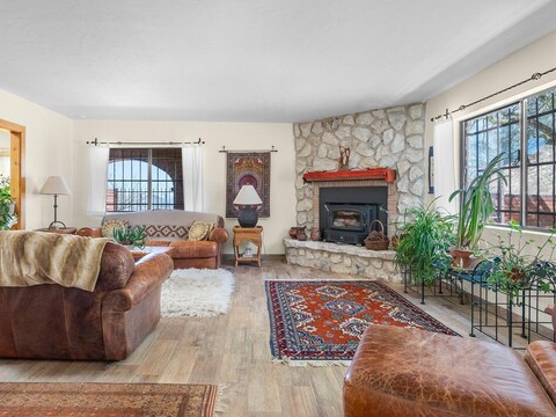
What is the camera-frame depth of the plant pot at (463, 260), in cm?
285.2
